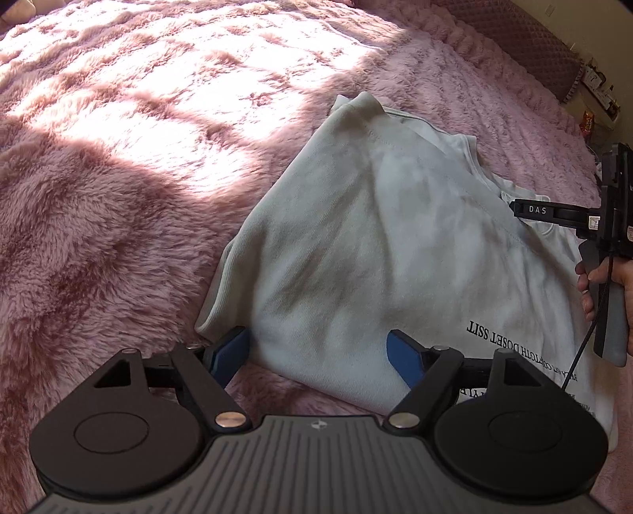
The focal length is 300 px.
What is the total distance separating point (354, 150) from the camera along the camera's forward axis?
21.7cm

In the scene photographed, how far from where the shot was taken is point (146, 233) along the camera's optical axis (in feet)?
0.468

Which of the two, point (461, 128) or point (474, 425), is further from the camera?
point (461, 128)

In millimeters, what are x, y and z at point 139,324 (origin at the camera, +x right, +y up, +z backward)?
(-84, -28, -120)

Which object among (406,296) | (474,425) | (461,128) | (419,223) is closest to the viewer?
(474,425)

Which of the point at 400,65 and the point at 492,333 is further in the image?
the point at 400,65

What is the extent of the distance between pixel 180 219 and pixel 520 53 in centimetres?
210.1

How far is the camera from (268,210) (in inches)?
6.53

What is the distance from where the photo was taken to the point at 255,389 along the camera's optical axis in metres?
0.133

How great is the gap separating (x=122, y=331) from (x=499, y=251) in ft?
0.921

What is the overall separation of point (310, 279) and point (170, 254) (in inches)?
2.95

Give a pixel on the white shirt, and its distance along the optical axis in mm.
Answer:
(356, 237), 175 mm

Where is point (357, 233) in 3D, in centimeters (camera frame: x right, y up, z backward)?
(2.4, 1.8, -17.7)

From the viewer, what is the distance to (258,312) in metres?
0.142

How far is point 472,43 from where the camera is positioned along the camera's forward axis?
102.4 centimetres

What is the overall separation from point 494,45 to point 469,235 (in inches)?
70.68

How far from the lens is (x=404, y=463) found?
45 mm

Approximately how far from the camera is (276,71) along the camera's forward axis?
0.898ft
